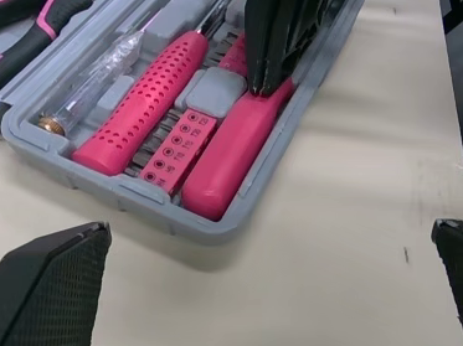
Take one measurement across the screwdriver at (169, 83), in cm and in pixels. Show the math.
True span: about 2.1 cm
Edges: (149, 66), (180, 93)
Span in the image = sqrt((180 - 149)^2 + (93 - 66)^2) = 41 px
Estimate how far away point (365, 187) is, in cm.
23.5
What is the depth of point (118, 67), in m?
0.248
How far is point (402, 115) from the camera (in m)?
0.263
